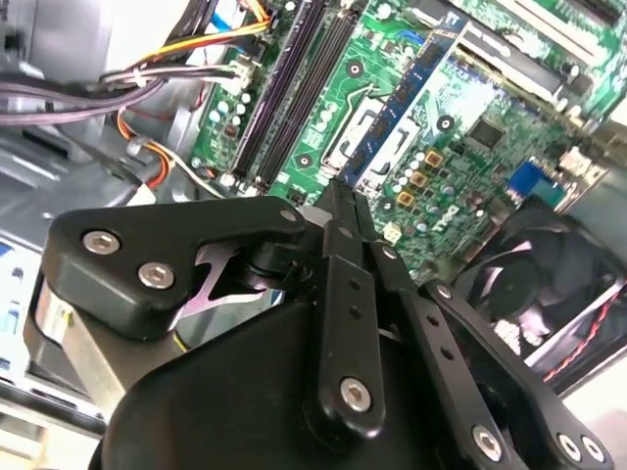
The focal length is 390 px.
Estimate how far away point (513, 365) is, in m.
0.101
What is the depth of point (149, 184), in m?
0.278
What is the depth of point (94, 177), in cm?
23.7
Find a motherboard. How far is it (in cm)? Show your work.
Location: (449, 124)
Edge pixels: (197, 141), (597, 141)
Span in pixels = 597 - 197 = 400 px
Real span ≈ 25.9 cm
Distance from the camera = focal length * real span / span in pixels = 390 * 25.9 / 400 = 25.3 cm
